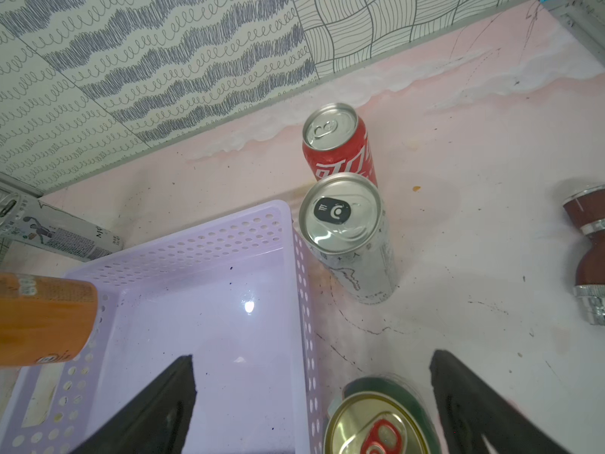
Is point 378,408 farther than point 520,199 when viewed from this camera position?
No

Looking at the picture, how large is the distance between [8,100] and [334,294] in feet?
2.229

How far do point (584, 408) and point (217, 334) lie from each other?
34.1 centimetres

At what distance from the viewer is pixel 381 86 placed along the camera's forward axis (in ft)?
1.289

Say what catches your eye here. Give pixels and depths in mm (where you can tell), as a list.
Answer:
- basket wall (305, 299)
- brown tap (604, 243): 200 mm

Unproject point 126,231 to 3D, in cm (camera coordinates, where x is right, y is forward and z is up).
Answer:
(-32.3, 47.9, -0.7)

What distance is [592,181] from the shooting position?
23.8 cm

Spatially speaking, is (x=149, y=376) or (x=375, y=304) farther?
(x=149, y=376)

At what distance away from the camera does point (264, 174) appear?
0.407m

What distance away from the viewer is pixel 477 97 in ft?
1.054

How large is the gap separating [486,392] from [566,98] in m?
0.373

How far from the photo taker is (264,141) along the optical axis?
44.0cm

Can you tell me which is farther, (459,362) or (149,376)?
(149,376)

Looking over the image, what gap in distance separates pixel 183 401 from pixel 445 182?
0.310 metres

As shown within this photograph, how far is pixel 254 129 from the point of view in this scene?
18.22 inches

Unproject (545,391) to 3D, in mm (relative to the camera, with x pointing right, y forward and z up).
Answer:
(191, 195, -120)

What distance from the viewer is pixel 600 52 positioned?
0.952ft

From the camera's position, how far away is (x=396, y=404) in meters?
0.135
